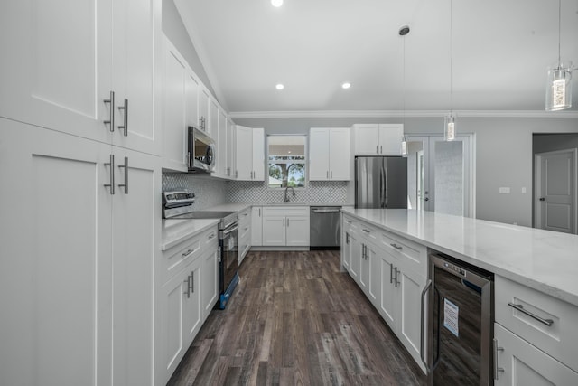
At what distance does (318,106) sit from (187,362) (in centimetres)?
457

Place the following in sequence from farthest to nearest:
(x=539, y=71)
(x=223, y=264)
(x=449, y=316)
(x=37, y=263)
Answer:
(x=539, y=71), (x=223, y=264), (x=449, y=316), (x=37, y=263)

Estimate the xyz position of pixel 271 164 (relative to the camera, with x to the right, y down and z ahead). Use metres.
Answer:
(-0.38, -0.62, 5.19)

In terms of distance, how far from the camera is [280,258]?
421 centimetres

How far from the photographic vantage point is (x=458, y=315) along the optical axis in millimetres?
1104

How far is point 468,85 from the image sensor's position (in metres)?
4.32

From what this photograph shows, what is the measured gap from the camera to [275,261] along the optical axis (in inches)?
157

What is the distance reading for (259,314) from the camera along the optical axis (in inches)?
89.5

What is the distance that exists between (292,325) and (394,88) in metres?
4.24

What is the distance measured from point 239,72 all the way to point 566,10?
13.9ft

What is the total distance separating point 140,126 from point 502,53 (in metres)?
4.84

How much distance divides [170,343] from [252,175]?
11.9 feet

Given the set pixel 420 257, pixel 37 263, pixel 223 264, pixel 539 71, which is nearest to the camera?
pixel 37 263

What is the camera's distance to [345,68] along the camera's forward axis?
3.89 meters

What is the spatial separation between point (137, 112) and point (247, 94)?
12.4 ft

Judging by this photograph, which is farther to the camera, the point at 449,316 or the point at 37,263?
the point at 449,316

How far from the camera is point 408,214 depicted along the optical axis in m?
2.58

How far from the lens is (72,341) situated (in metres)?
0.72

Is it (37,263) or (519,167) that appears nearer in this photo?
(37,263)

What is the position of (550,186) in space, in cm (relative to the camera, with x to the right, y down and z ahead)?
(620, -15, 576)

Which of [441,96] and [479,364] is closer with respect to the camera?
[479,364]

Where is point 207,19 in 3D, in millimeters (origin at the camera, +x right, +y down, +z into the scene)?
(-1019, -2162, 3027)

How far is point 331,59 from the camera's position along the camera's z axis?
3.69 metres
